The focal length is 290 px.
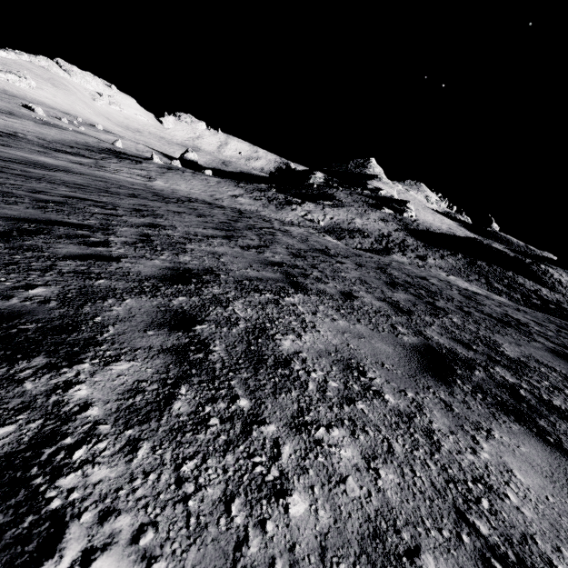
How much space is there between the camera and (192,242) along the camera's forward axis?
21.0 feet

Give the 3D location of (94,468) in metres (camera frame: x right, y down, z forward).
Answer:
(-0.60, 0.59, 0.92)

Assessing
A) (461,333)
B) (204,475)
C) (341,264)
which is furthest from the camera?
(341,264)

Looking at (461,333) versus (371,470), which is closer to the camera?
(371,470)

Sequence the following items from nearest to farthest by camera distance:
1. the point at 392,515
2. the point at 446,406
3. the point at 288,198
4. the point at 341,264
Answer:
the point at 392,515
the point at 446,406
the point at 341,264
the point at 288,198

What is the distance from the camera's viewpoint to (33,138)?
26.5 meters

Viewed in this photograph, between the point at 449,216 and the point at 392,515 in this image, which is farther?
the point at 449,216

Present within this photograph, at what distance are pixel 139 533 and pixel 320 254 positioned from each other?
1077 cm

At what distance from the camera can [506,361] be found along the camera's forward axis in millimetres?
4087

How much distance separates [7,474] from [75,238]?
4175mm

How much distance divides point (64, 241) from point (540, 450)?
537 cm

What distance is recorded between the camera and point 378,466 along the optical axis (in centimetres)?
135

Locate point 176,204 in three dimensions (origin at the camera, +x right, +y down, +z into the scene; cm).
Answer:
(-517, -381, 1399)

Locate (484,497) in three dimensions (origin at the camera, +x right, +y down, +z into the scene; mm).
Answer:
(946, 1006, 1376)

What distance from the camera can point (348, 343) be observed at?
295 cm

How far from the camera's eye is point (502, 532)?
3.96ft

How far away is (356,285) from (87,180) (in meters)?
13.5

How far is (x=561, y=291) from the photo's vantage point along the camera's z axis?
25393 millimetres

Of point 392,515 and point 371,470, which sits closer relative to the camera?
point 392,515

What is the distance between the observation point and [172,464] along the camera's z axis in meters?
1.02

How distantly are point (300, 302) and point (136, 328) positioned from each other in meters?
2.42

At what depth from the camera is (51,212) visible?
5376mm

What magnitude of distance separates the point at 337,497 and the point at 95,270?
117 inches
